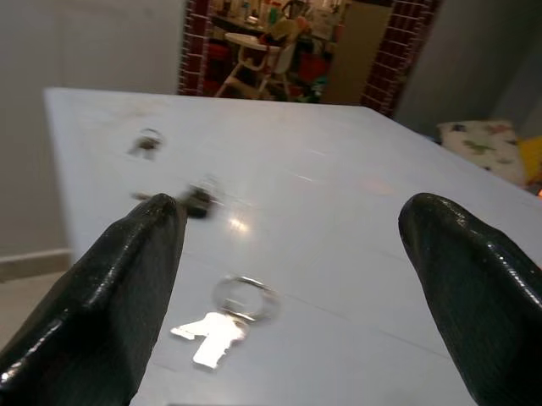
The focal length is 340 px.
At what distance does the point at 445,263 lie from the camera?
8.0 centimetres

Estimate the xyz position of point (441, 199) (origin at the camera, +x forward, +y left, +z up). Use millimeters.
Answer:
(92, -46, 0)

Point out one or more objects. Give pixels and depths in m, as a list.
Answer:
- ringed silver keys (228, 309): 0.259 m

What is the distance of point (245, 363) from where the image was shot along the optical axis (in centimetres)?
22.4

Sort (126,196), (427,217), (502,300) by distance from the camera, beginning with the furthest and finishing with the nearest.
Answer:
(126,196)
(427,217)
(502,300)

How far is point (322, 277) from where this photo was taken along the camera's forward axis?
1.032 feet

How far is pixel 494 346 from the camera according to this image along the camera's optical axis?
0.213ft

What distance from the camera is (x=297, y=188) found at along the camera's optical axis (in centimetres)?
45.7

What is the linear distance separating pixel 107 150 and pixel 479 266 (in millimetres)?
444

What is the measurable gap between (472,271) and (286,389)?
7.09 inches

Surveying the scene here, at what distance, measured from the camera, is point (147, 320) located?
7.4 centimetres

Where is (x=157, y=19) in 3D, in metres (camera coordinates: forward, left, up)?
(0.927, 0.305, 0.485)

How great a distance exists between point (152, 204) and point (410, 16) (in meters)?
1.58

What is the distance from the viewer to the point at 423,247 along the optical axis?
9.1 cm

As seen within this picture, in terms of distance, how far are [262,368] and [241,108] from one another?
0.64 meters

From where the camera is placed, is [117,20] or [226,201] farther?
[117,20]

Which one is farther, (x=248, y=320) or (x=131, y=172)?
(x=131, y=172)

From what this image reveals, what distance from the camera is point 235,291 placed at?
0.904 ft
